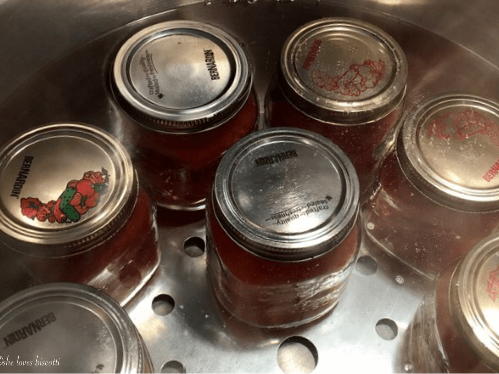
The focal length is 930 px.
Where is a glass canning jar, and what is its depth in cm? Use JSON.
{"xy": [281, 228], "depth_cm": 45.8}
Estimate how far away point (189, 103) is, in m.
0.52
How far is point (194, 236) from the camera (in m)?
0.56
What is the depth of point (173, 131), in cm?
50.2
